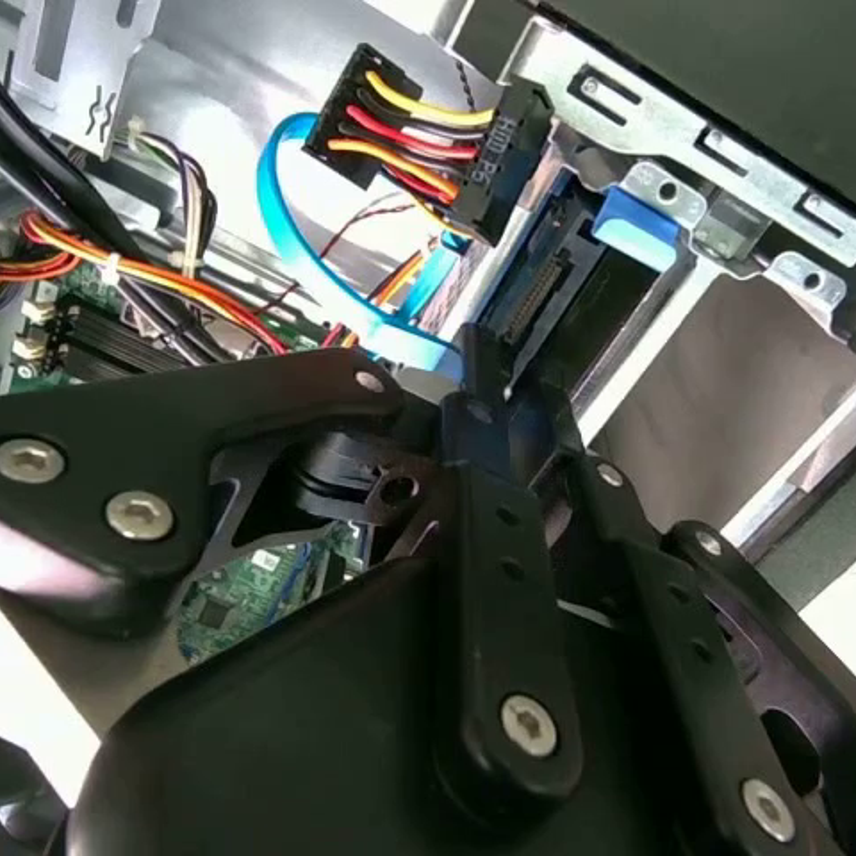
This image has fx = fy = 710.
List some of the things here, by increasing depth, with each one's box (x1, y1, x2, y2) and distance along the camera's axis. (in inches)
- black power connector: [448, 78, 553, 244]; 4.7 in
- black power connector: [303, 43, 423, 189]; 5.6 in
- orange wire: [21, 212, 285, 353]; 8.4 in
- green circuit board: [55, 264, 125, 317]; 11.9 in
- green circuit board: [264, 317, 319, 351]; 12.7 in
- green circuit board: [9, 371, 68, 394]; 13.0 in
- green circuit board: [177, 546, 305, 663]; 15.5 in

